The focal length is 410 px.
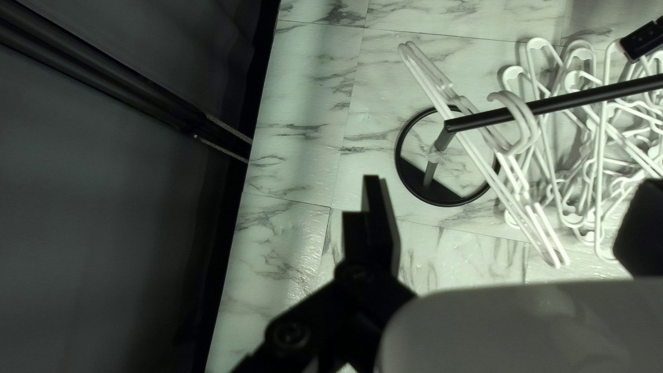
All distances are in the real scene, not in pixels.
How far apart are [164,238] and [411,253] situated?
412mm

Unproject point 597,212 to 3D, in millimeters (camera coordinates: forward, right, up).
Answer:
(608, 379, -37)

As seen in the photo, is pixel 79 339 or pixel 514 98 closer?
pixel 514 98

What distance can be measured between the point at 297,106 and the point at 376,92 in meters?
0.135

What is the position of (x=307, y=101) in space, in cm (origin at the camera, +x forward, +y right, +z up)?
(72.8, -4.1, 14.3)

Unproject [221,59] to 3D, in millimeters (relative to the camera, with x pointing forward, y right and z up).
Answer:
(803, -207, 238)

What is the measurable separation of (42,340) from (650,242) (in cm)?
60.2

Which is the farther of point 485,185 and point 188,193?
point 188,193

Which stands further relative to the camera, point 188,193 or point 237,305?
point 188,193

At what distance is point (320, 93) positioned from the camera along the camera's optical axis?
72.6 centimetres

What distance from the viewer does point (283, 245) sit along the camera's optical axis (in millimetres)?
698

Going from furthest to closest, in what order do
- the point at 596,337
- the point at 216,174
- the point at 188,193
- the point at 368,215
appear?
the point at 216,174, the point at 188,193, the point at 368,215, the point at 596,337

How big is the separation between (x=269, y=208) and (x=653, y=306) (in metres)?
0.655

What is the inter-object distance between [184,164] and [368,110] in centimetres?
33.5

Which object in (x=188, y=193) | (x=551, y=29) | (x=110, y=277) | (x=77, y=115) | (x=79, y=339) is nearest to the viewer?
(x=77, y=115)

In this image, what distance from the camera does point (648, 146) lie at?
0.615 metres

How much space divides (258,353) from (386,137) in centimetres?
62.0

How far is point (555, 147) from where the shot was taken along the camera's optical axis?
0.643 metres

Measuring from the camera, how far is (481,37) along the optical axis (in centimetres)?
68.8

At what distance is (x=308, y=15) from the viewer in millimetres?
749

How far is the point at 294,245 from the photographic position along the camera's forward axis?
2.281 ft

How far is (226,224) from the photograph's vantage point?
84.6 cm

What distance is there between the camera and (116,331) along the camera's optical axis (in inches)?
24.50
